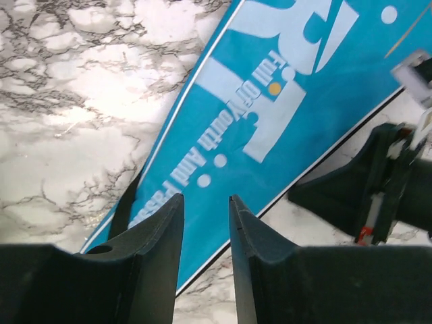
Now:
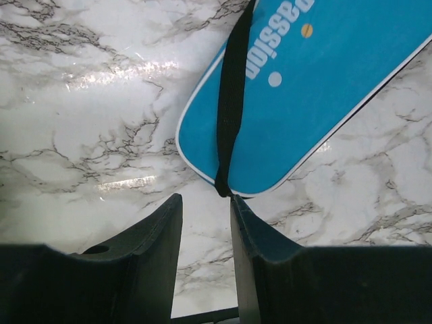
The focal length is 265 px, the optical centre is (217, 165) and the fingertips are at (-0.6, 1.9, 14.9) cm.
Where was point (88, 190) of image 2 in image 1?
[73, 231]
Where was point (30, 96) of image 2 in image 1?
[23, 150]
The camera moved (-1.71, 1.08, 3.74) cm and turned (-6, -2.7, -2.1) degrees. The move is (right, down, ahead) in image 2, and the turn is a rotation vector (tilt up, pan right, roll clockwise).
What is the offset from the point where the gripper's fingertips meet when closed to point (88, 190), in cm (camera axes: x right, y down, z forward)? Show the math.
In image 1: (73, 231)
Lens distortion: small
With the camera's turn undone = (73, 231) rotated by (6, 2.7, 2.1) degrees = (90, 196)
Parallax in y = 196 − 190 = 6 px, too small to triangulate
Depth by eye ≈ 24.8 cm
Right of the camera = (x − centre x) × depth / focal length = (88 − 217) × 24.8 / 265 = -12.1 cm
Down from the camera = (y − centre y) × depth / focal length = (190 − 165) × 24.8 / 265 = 2.3 cm
From the fingertips = (right, down, depth) − fingertips = (-12.1, 2.3, 24.8) − (-0.6, 1.9, 14.9) = (-11.5, 0.4, 9.9) cm
Would the fingertips close on that exact spot? no
